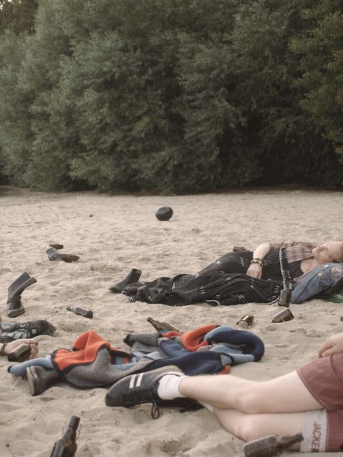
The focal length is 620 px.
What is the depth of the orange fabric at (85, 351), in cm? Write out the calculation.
Edge pixels: (55, 367), (103, 338)
Real size ≈ 32.8 cm
Size in the image = √((103 − 55)² + (367 − 338)²) = 56 px
Distance = focal length × real size ÷ size in the image = 620 × 32.8 ÷ 56 = 363.1 cm
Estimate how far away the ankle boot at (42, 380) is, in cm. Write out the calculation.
Edge pixels: (26, 380), (60, 380)
Real size ≈ 18.5 cm
Size in the image = 60 − 26 = 34 px
Distance = focal length × real size ÷ size in the image = 620 × 18.5 ÷ 34 = 337.4 cm
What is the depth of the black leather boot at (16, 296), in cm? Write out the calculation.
Edge pixels: (27, 272), (9, 317)
Real size ≈ 40.6 cm
Size in the image = √((27 − 9)² + (317 − 272)²) = 48 px
Distance = focal length × real size ÷ size in the image = 620 × 40.6 ÷ 48 = 524.4 cm
